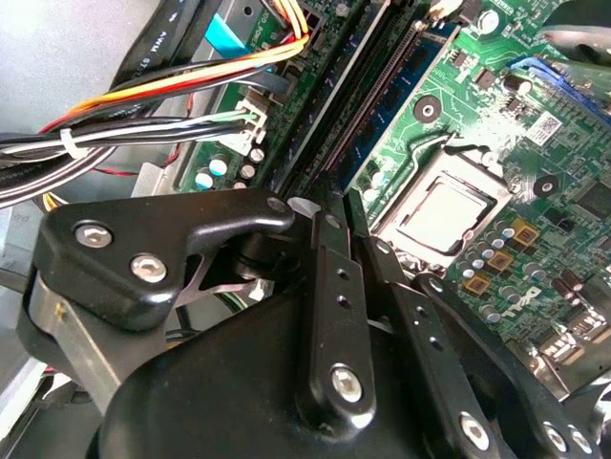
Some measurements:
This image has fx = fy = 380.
If you measured straight from the spot at pixel x=312, y=326 to the spot at pixel x=554, y=402 with a ruler, what would you get? Round it. Don't use digits. seven centimetres
In this picture, how far from the camera is the spot at pixel x=140, y=377? Round it. Don't use digits. six centimetres
Which is farther from the spot the photo was taken from, the spot at pixel x=394, y=349 or the spot at pixel x=464, y=208? the spot at pixel x=464, y=208
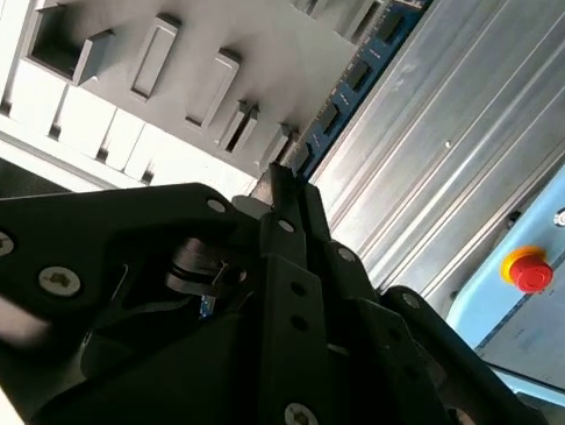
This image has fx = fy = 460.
If you measured straight from the spot at pixel x=217, y=97 to the spot at pixel x=477, y=157 with a ruler, what would you get? Round it. Don't use digits. twenty-one centimetres
In this picture, how far from the camera is the spot at pixel x=448, y=27? Round it. Don't use digits. thirty-three centimetres
Which is farther from the spot the photo was taken from, the spot at pixel x=477, y=157 or the spot at pixel x=217, y=97? the spot at pixel x=477, y=157
